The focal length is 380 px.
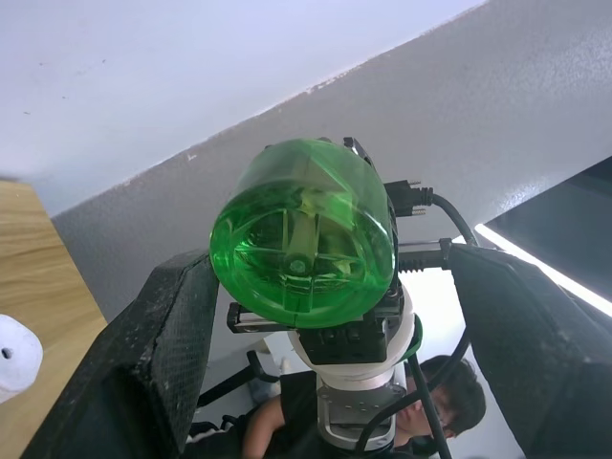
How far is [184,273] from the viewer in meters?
0.076

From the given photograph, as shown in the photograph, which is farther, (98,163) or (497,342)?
(98,163)

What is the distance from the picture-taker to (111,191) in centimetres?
68.4

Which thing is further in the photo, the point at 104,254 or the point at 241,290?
the point at 104,254

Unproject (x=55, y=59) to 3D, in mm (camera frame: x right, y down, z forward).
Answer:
(-223, -149, 343)

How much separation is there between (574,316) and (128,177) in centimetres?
73.1

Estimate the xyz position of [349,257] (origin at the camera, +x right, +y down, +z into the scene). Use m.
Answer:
(0.011, 0.008, 0.086)

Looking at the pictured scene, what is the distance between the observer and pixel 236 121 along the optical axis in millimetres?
657

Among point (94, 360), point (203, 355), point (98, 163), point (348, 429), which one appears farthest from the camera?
point (98, 163)

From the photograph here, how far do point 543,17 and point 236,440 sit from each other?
110.5 cm

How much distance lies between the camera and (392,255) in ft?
0.285

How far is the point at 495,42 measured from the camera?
67.5 centimetres

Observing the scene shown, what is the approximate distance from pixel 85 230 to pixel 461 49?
0.763 metres

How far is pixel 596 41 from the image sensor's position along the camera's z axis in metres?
0.703

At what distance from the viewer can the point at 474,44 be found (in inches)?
26.46

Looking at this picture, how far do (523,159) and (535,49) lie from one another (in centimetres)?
20.1

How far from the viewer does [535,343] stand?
0.065 m

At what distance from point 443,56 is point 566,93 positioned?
26.7 centimetres

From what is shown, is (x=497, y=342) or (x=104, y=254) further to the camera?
(x=104, y=254)

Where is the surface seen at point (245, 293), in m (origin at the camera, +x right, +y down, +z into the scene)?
(-0.014, 0.017, 0.093)

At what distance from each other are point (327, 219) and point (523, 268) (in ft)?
0.137

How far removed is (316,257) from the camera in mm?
86

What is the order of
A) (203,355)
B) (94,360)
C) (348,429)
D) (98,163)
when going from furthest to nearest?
(98,163)
(348,429)
(203,355)
(94,360)
